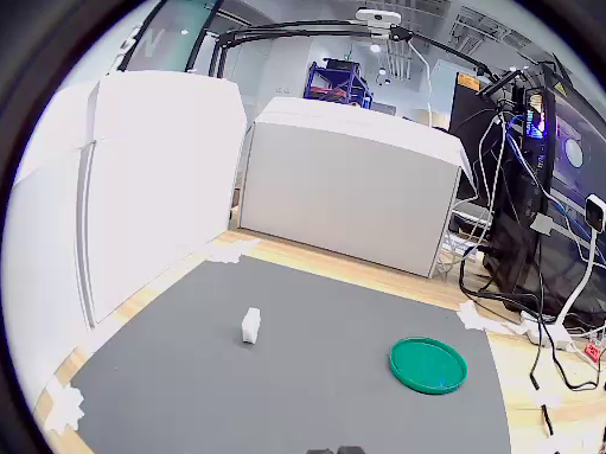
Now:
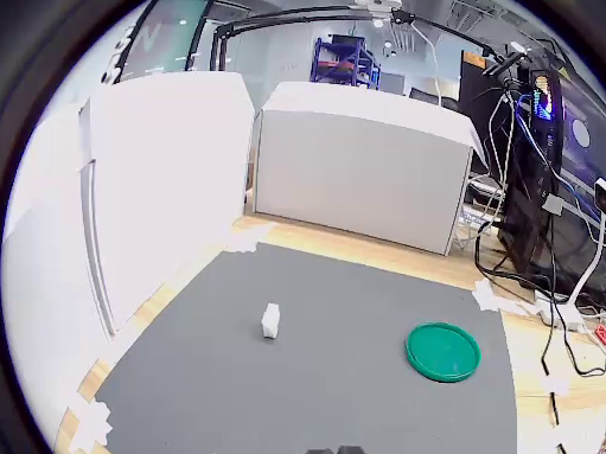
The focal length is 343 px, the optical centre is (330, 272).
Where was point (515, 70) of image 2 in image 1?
[509, 91]
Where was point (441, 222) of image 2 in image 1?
[426, 243]
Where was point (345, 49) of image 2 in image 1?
[339, 75]
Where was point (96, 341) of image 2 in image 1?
[76, 329]
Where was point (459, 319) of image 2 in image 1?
[444, 336]
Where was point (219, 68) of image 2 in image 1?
[218, 75]
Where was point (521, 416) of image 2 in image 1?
[512, 428]
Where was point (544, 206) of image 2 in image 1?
[533, 226]
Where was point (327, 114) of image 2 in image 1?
[319, 130]
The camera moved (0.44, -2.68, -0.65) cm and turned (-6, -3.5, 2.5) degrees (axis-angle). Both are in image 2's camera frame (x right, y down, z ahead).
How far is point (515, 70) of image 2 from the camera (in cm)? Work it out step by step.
Match in image 1: (509, 91)
Lens distortion: too large to triangulate
Depth by eye ≈ 42.0 cm
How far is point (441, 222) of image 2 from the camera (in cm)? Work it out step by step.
Match in image 1: (426, 243)
Lens distortion: too large to triangulate
Depth by eye ≈ 50.0 cm
